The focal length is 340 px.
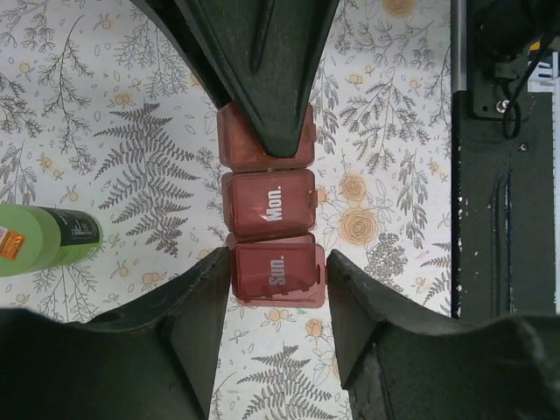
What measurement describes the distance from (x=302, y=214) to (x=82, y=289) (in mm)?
282

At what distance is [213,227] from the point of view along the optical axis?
1.143ft

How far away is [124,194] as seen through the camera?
1.111 ft

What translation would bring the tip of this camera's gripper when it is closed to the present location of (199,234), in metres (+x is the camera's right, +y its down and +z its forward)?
(-0.081, 0.002, 0.197)

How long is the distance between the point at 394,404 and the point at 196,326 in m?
0.05

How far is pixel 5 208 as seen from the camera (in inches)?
8.94

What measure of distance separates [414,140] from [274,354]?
0.28 meters

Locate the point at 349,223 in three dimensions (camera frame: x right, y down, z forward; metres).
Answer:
(0.073, 0.011, 0.366)

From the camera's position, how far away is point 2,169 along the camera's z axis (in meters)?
0.33

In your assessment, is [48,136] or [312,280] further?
[48,136]

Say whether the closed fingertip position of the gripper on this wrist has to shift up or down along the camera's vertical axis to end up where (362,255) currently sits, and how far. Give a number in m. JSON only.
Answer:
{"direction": "down", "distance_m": 0.026}

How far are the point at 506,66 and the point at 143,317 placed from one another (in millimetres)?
458

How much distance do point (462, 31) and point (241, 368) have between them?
447mm

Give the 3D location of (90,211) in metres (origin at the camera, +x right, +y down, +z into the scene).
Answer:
(-0.188, -0.002, 0.334)

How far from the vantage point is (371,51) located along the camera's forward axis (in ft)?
1.24

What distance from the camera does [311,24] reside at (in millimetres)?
127

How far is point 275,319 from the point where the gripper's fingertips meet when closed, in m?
0.22

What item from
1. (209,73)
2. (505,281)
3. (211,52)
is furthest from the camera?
(505,281)

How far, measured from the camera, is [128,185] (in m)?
0.34

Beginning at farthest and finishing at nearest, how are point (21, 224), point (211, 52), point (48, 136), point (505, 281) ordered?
point (505, 281)
point (48, 136)
point (21, 224)
point (211, 52)

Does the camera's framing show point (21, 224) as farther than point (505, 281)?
No

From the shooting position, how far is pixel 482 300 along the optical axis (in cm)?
38.0

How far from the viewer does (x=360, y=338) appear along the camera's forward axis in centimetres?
8.9

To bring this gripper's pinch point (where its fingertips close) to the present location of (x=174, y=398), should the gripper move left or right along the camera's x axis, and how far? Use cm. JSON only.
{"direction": "left", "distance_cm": 2.2}

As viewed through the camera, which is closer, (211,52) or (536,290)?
(211,52)

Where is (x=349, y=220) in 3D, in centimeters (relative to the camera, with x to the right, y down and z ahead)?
(7.3, 0.7, 36.6)

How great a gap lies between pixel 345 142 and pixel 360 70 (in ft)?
0.27
